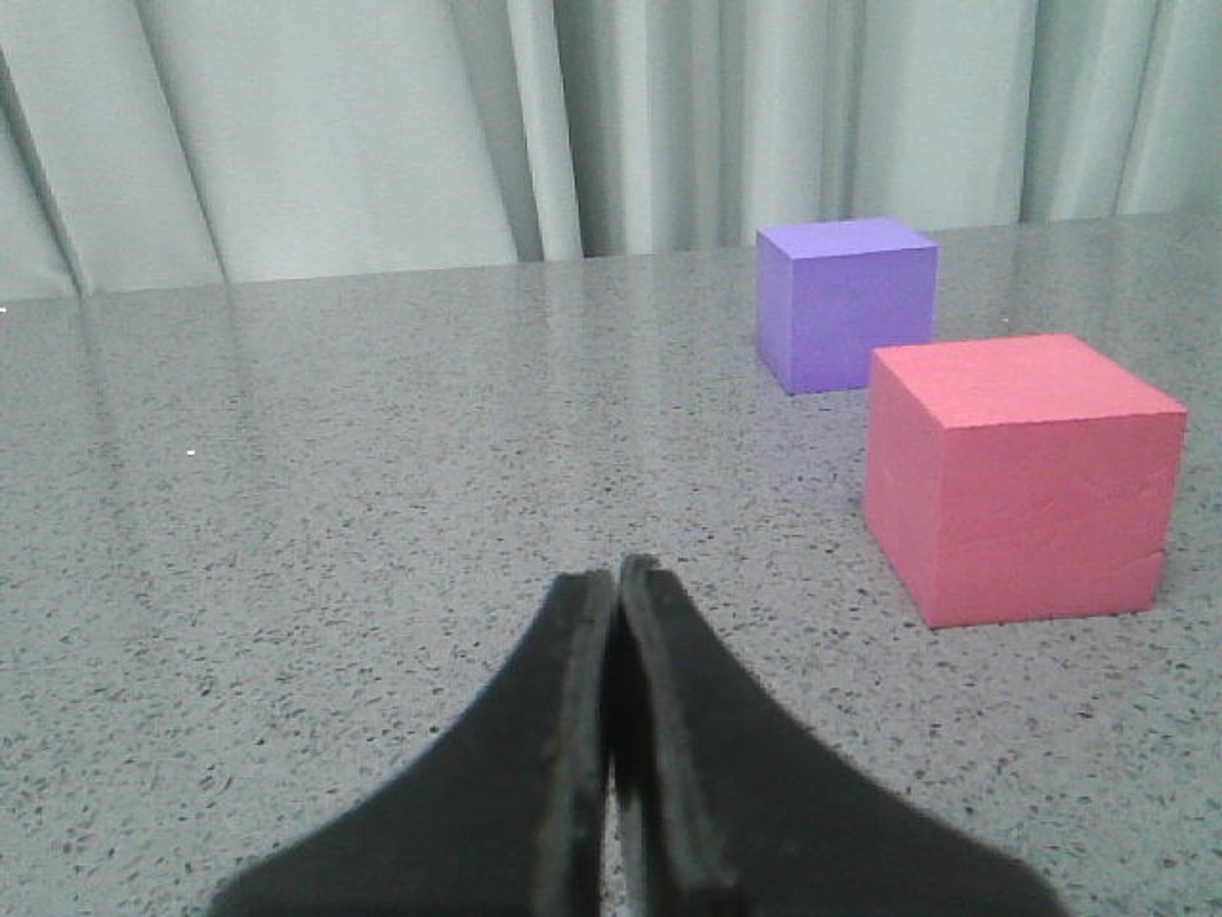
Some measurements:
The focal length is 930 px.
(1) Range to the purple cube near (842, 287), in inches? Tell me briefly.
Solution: It's 15.1 inches away.
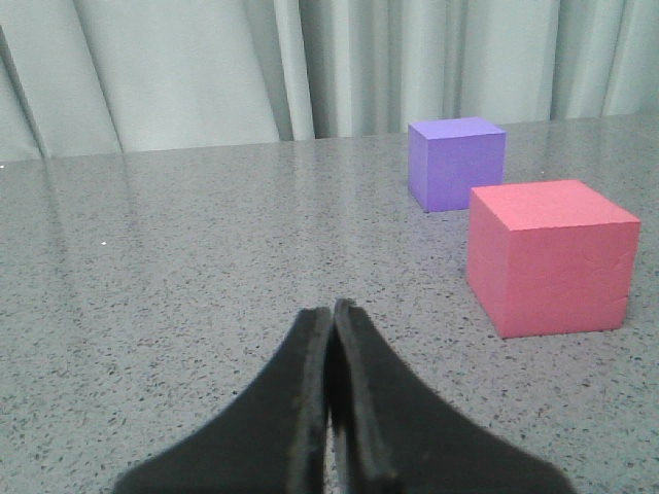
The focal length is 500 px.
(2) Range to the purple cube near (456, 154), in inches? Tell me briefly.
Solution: It's 15.1 inches away.
